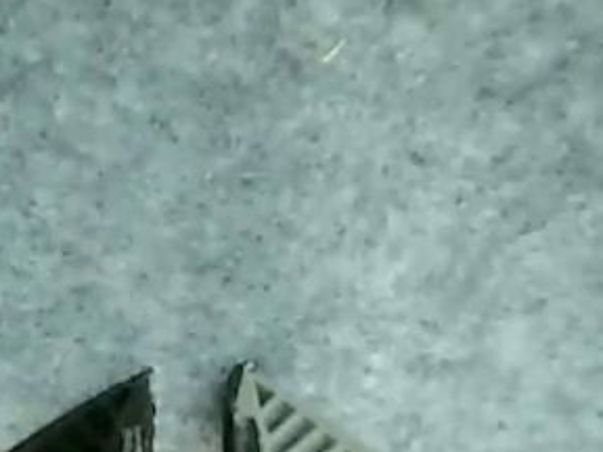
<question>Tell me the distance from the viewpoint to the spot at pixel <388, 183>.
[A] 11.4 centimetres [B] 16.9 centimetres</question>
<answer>[A]</answer>
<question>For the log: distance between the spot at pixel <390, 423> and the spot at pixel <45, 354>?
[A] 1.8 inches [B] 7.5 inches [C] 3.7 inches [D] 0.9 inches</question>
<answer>[A]</answer>
